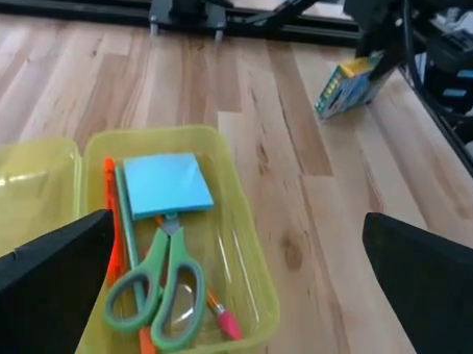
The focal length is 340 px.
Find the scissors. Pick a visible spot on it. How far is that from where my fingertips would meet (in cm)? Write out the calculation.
Where the fingertips would meet: pixel (247, 228), depth ~ 11.0 cm
Scissors: pixel (168, 243), depth ~ 28.9 cm
Forward = object depth - fingertip depth = 28.9 - 11.0 = 17.9 cm
Right of the fingertips ~ -5.1 cm
Down from the fingertips ~ 4.4 cm
Straight-line distance = sqrt(forward**2 + right**2 + down**2) = sqrt(17.9**2 + (-5.1)**2 + 4.4**2) = 19.1 cm
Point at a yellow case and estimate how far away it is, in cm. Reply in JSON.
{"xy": [3, 193], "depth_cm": 32.1}
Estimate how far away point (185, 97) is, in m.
0.453
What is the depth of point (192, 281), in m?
0.284
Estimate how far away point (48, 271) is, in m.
0.070
